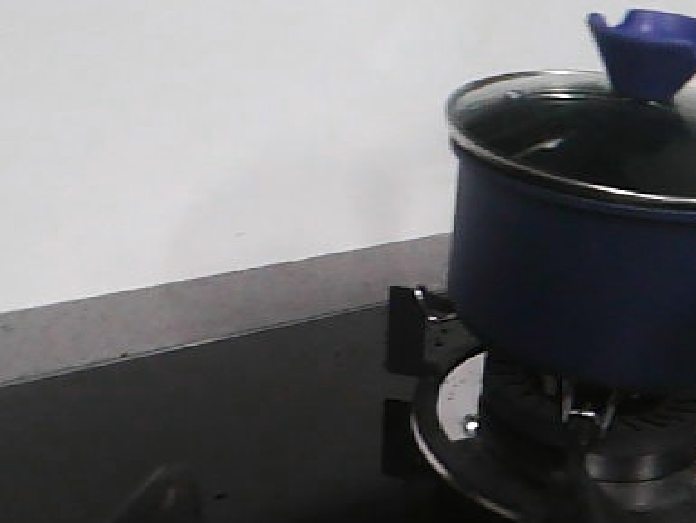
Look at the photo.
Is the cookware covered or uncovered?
Covered with a lid
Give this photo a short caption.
Blue pot on a gas stove
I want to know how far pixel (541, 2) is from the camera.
Roughly 64.0 cm.
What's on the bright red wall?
The wall is white, and looks bare
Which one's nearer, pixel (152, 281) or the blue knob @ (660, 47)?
Pretty sure it's the blue knob @ (660, 47).
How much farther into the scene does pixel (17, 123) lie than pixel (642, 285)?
Roughly 20.1 cm.
